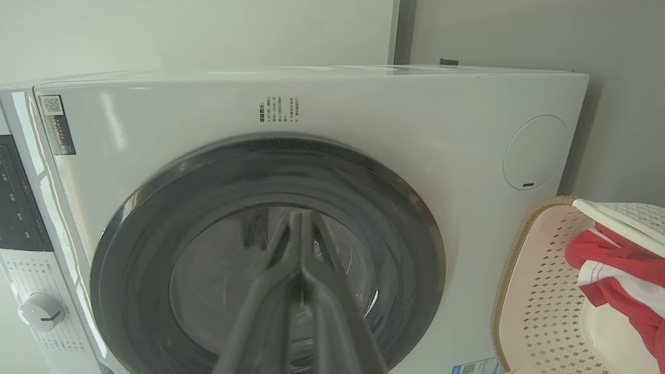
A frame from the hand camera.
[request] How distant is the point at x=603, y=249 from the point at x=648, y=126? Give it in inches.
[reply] ~7 inches.
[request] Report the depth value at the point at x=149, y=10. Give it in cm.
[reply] ~91 centimeters.
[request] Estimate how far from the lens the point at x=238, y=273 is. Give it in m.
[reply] ~0.51 meters.
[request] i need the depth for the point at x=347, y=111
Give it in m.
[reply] ~0.43 meters.
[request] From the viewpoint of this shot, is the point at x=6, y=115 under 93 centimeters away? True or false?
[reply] True.
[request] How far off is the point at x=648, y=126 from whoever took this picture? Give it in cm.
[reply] ~43 centimeters.
